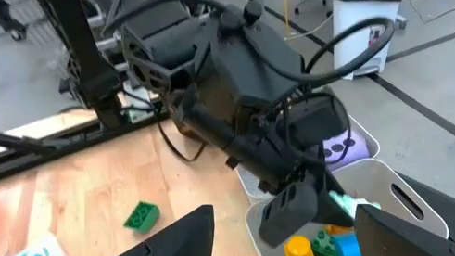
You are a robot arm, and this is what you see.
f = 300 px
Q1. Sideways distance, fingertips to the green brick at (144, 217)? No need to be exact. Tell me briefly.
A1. 7 in to the left.

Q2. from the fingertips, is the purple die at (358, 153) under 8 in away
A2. No

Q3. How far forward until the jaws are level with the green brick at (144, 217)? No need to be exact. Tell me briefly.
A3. The green brick at (144, 217): 12 in.

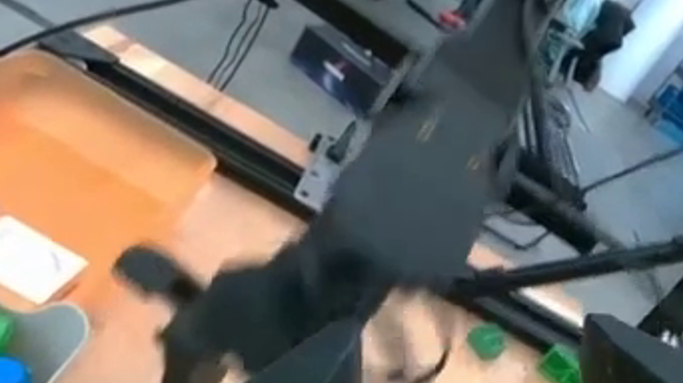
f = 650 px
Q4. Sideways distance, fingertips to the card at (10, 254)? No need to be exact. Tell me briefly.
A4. 11 in to the left.

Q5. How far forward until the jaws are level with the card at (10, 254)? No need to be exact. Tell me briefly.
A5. The card at (10, 254): 12 in.

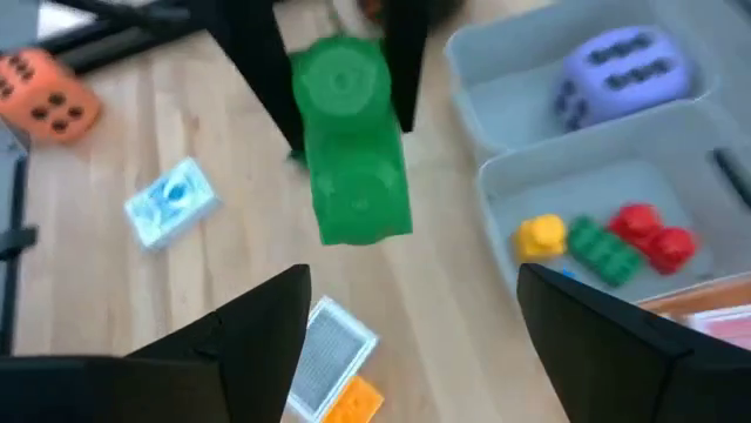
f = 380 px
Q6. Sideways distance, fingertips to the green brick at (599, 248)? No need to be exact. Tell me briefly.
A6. 7 in to the right.

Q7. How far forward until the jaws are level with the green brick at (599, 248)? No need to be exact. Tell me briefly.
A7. The green brick at (599, 248): 8 in.

